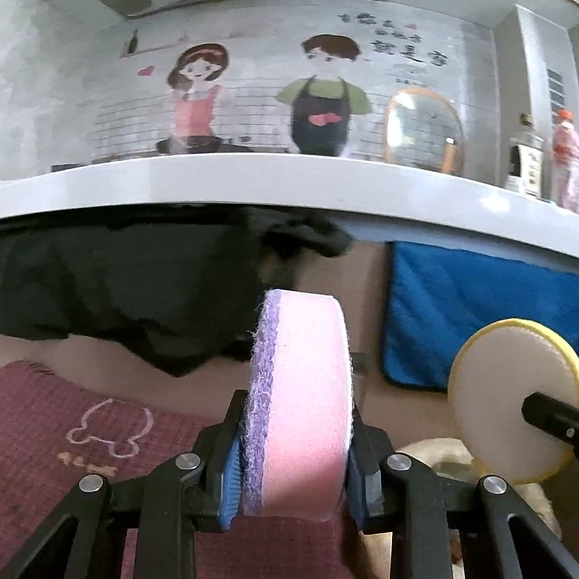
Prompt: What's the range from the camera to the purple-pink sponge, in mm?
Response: 89

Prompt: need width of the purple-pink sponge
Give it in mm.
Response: 30

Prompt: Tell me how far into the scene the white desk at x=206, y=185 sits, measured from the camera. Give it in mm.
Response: 302

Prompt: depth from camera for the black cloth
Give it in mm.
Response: 326

